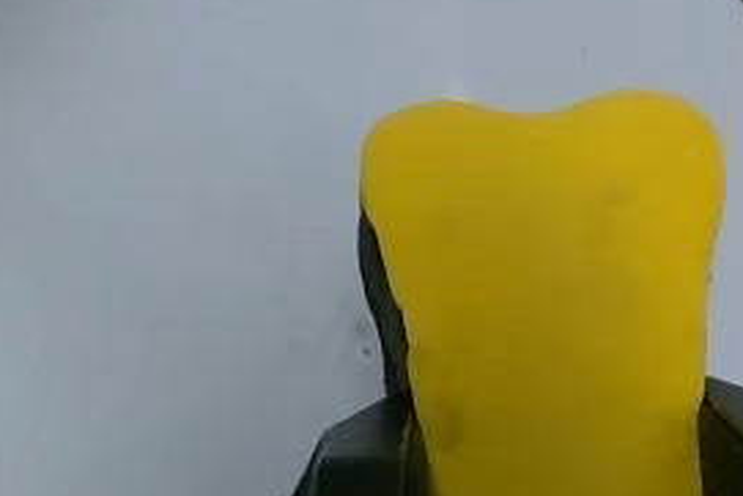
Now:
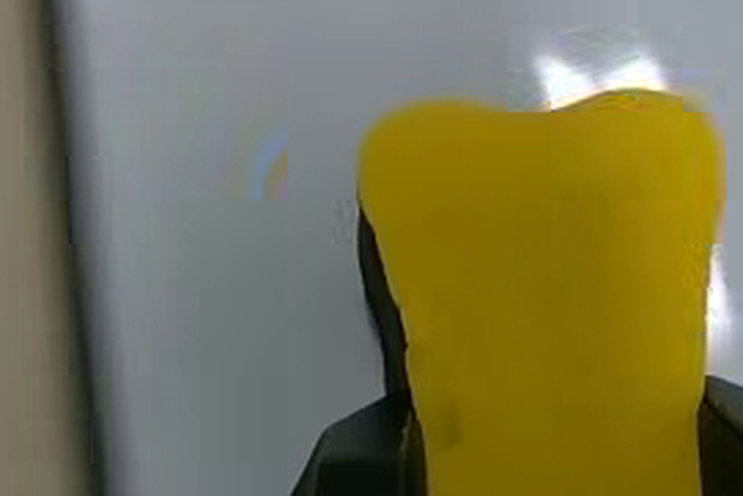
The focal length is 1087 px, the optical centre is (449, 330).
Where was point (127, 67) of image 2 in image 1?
out of view
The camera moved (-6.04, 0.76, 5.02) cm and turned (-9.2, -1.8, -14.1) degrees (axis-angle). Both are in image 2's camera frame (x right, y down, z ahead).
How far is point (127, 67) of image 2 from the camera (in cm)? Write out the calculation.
In image 1: out of view, so can't triangulate
Depth ≈ 11.7 cm
